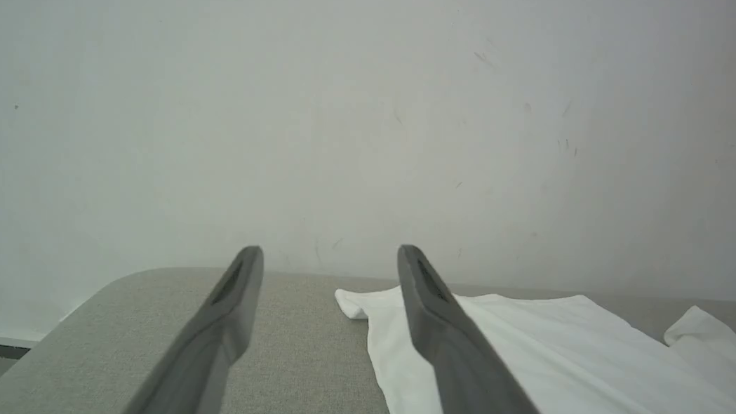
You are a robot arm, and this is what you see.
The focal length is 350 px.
The camera is separated from the spot at column 293, row 212 by 59.3 cm.
The estimated depth of the spot at column 466, row 365 from the camera is 6.5 cm.
The z-distance from the camera to the spot at column 347, row 386 is 30.2 cm.
The distance from the camera to the spot at column 720, row 174 is 60.5 cm.
The spot at column 203, row 85 appears at a camera distance of 50.4 cm.
